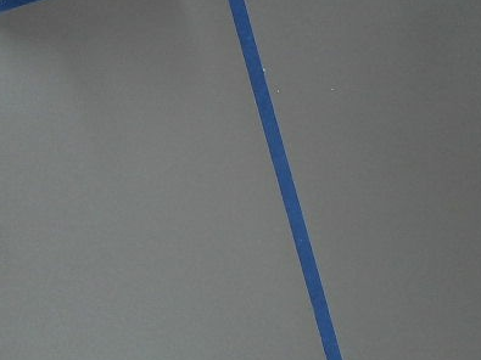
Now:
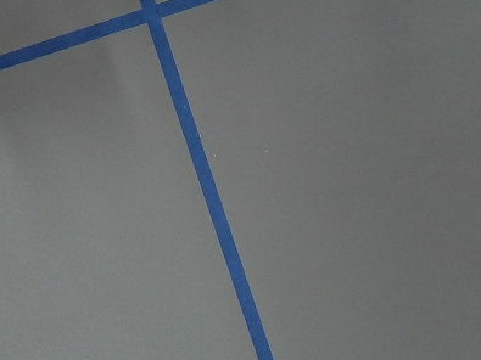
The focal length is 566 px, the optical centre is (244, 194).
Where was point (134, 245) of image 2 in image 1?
[191, 180]
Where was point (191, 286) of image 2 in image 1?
[247, 225]
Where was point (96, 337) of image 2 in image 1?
[149, 271]
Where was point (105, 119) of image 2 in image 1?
[166, 49]
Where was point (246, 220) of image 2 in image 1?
[307, 161]
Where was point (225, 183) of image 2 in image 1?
[288, 120]
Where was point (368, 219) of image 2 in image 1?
[436, 166]
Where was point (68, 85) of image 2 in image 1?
[130, 11]
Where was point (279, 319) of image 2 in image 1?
[335, 264]
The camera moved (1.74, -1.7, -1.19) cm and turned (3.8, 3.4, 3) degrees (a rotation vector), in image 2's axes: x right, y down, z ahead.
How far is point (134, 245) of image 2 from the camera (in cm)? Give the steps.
Same point in image 1: (191, 180)
Lens distortion: small
Corrected for the turn = (191, 180) rotated by (-3.8, -3.4, -3) degrees = (157, 221)
Parallax in y = 221 − 245 = -24 px
Pixels from centre = 221 − 194 = 27 px
Depth = (focal length × move down − pixels from centre × move ahead) ÷ parallax = (566 × (-1.7) − 27 × (-1.19)) ÷ (-24) = (-962.2 − (-32.13)) ÷ (-24) = -930.07 ÷ (-24) = 38.8 cm
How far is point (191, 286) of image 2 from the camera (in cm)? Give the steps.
Same point in image 1: (247, 225)
Lens distortion: small
Corrected for the turn = (247, 225) rotated by (-3.8, -3.4, -3) degrees = (216, 264)
Parallax in x = 216 − 191 = 25 px
Pixels from centre = 216 − 244 = -28 px
Depth = (focal length × move right − pixels from centre × move ahead) ÷ parallax = (566 × 1.74 − (-28) × (-1.19)) ÷ 25 = (984.84 − 33.32) ÷ 25 = 951.52 ÷ 25 = 38.1 cm
